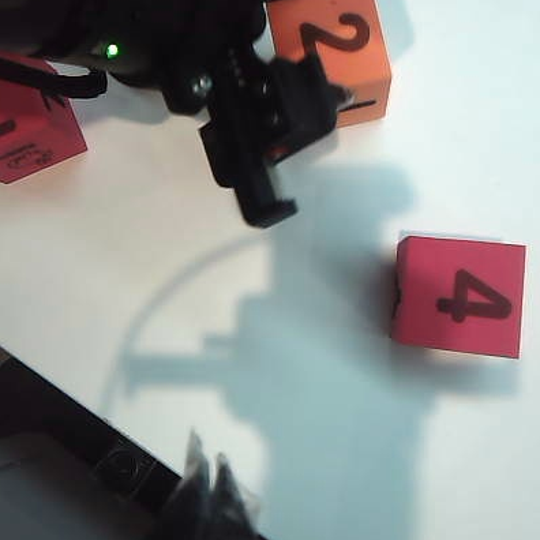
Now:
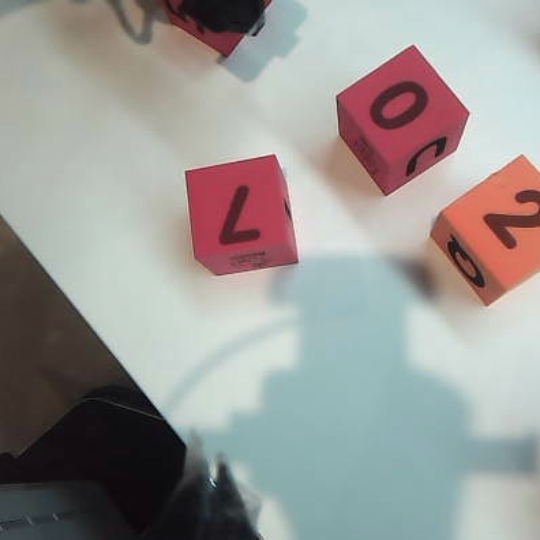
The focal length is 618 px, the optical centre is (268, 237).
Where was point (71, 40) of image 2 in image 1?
out of view
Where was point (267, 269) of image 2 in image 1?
[58, 164]
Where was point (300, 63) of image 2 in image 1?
out of view
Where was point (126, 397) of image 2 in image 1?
hidden
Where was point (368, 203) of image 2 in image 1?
hidden
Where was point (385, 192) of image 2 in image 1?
hidden
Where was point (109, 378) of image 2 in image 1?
hidden
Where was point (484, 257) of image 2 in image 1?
hidden
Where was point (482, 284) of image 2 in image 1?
hidden
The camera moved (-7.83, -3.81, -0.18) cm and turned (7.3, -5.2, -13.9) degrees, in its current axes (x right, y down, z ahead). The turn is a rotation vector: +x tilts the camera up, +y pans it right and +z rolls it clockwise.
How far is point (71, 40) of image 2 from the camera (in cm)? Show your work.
Match in image 1: out of view, so can't triangulate
Estimated depth ≈ 42.8 cm
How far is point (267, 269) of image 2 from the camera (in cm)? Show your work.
Match in image 1: (58, 164)
Lens distortion: small
Without the rotation = (58, 164) rotated by (-7.3, 5.2, 13.9) degrees = (134, 203)
Disparity in x = 134 − 267 = -133 px
Pixels from centre = 134 − 268 = -134 px
Depth = (focal length × move right − pixels from centre × move ahead) / disparity = (618 × (-7.83) − (-134) × (-0.18)) / (-133) = (-4838.94 − 24.12) / (-133) = -4863.06 / (-133) = 36.6 cm
